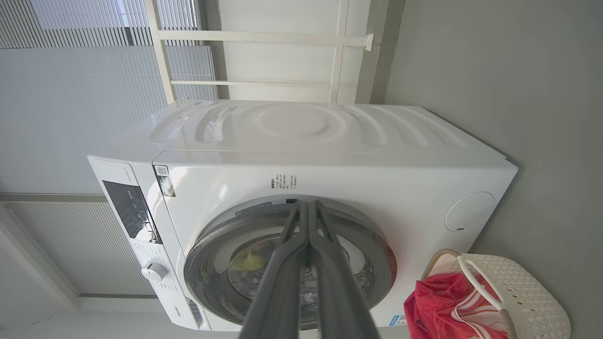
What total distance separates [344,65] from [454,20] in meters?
0.504

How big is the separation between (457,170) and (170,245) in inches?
22.86

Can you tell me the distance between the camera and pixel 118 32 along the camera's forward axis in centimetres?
95.4

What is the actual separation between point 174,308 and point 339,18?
45.76 inches

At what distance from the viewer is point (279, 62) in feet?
3.362

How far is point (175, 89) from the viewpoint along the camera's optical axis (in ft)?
3.503

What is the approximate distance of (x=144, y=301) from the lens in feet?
5.850

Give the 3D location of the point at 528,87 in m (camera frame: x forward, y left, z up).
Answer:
(0.397, -0.405, 0.143)

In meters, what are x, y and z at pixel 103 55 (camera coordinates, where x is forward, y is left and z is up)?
(0.996, 0.890, 0.500)

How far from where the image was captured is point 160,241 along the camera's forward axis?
0.484m

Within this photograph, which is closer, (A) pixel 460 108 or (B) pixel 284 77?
(A) pixel 460 108

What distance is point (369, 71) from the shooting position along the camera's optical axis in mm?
970

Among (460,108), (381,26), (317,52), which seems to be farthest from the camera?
(317,52)

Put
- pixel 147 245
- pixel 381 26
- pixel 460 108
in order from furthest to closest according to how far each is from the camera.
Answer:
pixel 381 26
pixel 460 108
pixel 147 245

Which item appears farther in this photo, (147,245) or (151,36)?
(151,36)

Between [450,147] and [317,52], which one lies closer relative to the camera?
[450,147]

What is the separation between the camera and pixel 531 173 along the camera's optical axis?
39.5 centimetres

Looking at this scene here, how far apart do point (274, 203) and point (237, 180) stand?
0.079 metres

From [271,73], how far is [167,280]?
879 millimetres

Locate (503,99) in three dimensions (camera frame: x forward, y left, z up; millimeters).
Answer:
(451, -403, 136)

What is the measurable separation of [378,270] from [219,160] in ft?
1.270

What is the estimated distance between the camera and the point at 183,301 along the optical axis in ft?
1.975

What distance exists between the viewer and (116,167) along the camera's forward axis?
0.397 meters
